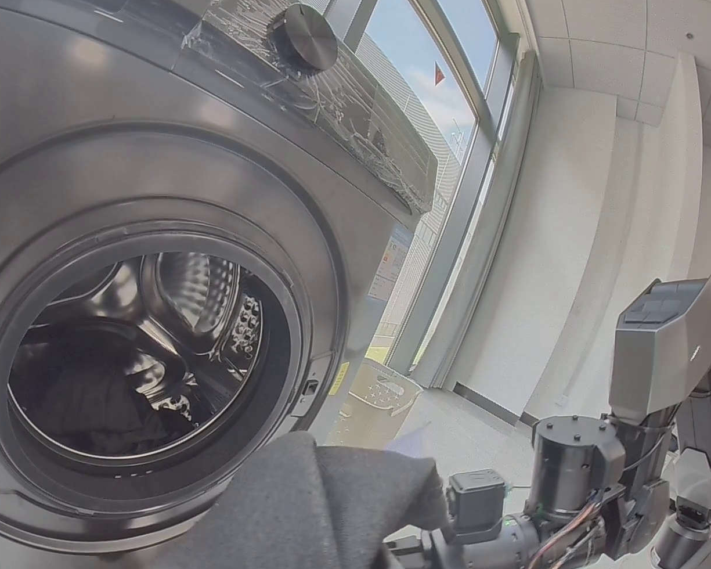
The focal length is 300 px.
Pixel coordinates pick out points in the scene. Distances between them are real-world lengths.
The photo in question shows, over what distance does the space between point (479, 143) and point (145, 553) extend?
2641 mm

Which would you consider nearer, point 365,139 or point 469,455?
point 365,139

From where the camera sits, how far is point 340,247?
335mm

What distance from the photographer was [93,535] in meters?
0.178

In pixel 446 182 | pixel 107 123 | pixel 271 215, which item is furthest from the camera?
pixel 446 182

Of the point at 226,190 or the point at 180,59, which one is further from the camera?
the point at 226,190

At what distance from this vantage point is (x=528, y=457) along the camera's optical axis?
1.621m

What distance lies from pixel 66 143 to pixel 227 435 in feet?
1.217

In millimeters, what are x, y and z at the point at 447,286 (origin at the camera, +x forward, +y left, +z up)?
(2209, -673, -9)

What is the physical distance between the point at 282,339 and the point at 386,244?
7.15 inches

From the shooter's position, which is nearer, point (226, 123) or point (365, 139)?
point (226, 123)

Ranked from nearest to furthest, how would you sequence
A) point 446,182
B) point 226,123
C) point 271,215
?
point 226,123 → point 271,215 → point 446,182

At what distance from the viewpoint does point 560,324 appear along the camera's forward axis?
2127 mm

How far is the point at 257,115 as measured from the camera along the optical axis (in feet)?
0.676

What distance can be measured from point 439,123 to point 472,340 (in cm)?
159.8

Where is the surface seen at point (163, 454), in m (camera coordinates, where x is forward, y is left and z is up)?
(0.304, 0.243, -0.223)

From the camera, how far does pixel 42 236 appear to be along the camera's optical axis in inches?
4.83

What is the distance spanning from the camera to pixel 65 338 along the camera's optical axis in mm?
329

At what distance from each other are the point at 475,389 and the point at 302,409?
7.527 feet

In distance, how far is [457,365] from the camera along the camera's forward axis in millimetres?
2398

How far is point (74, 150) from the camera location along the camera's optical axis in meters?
0.123

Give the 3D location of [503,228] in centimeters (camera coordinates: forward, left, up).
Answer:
(234.5, -118.6, 45.2)

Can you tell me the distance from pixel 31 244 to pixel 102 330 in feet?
1.153
